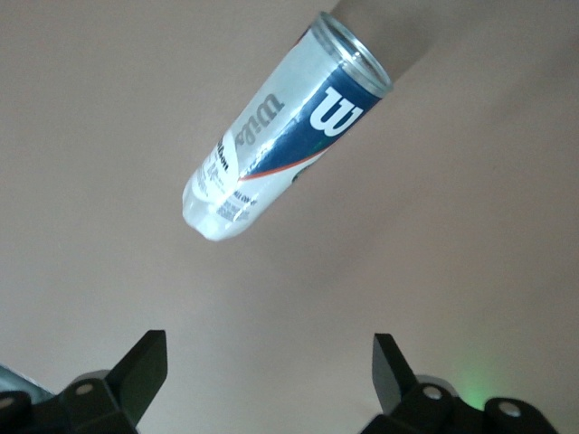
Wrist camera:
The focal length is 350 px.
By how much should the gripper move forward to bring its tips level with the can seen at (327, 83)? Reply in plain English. About 0.082 m.
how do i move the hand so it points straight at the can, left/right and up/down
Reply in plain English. 0.033 m to the right and 0.147 m up to line up with the can.
